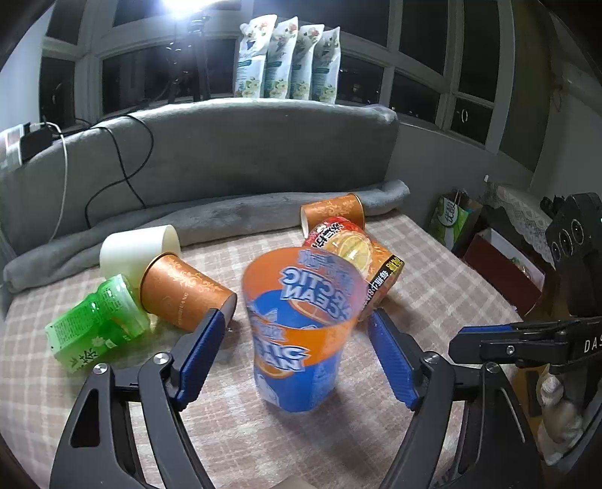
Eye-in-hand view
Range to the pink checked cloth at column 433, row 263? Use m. 0.329
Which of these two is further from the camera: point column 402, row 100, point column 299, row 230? point column 402, row 100
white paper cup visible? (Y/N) Y.
